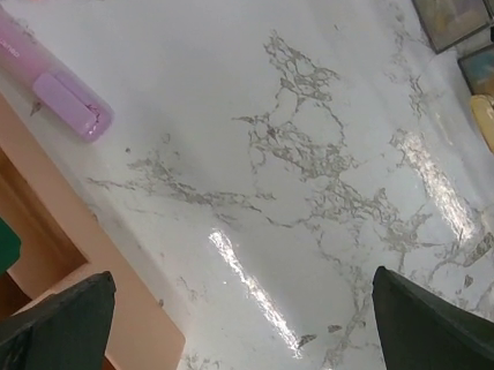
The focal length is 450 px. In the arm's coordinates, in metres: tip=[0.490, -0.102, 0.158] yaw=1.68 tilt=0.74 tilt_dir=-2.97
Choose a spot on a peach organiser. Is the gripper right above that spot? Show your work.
Peach organiser: at (45, 238)
Where the gripper would land: (256, 225)
Error right in the picture: about -0.130 m
Error up in the picture: about -0.006 m
Picture right, in the arm's axes = (cos(yaw), sin(yaw)) = (cos(1.68), sin(1.68)) = (-0.109, 0.994)
Picture up, in the arm's axes = (-sin(yaw), cos(yaw)) = (-0.994, -0.109)
Move = error right * picture right + error up * picture up = -0.130 * (-0.109, 0.994) + (-0.006) * (-0.994, -0.109) = (0.020, -0.129) m
Goal = tip + move = (0.490, -0.102) + (0.020, -0.129) = (0.510, -0.231) m
Distance to move = sqrt(0.020^2 + (-0.129)^2) = 0.131 m
Lined up (within 0.02 m)? 0.131 >= 0.02, so no
